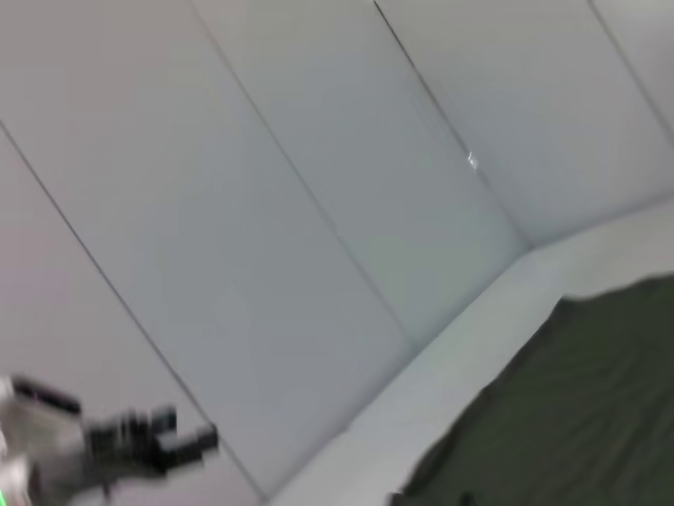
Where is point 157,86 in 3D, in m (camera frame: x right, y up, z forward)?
(-0.317, 0.288, 1.097)

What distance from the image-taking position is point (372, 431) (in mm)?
942

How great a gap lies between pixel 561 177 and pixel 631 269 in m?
0.411

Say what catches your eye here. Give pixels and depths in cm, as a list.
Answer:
- shirt (569, 412): 61.6 cm

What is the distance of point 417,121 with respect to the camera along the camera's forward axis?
136.2 centimetres

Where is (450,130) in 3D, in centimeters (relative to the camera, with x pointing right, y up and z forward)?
(23.4, 27.4, 139.6)

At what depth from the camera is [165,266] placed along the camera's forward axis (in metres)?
1.020

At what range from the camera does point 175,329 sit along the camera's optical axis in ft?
3.276

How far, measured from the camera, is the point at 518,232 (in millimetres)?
1407

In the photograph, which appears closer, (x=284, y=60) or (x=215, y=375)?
(x=215, y=375)

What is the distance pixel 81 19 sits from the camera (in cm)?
106.0

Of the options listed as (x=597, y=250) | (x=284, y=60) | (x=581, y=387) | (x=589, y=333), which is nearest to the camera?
(x=581, y=387)

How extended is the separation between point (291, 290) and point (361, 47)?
0.561 metres

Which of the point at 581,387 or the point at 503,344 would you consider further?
the point at 503,344

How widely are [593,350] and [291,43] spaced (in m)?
0.846

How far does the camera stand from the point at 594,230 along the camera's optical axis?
1214mm

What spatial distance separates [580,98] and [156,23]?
2.493 ft

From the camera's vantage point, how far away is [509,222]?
1.407 m
